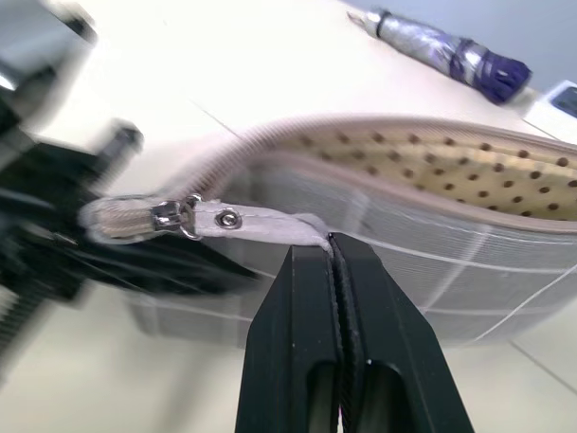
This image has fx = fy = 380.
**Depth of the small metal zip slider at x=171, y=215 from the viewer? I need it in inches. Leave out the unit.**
3.8

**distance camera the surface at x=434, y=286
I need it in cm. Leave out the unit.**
15.8

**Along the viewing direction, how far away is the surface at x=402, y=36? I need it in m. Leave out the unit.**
0.518

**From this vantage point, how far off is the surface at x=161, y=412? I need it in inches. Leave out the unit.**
7.6

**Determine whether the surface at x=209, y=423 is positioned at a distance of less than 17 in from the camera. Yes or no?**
yes

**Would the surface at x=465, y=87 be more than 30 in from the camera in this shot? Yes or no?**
no

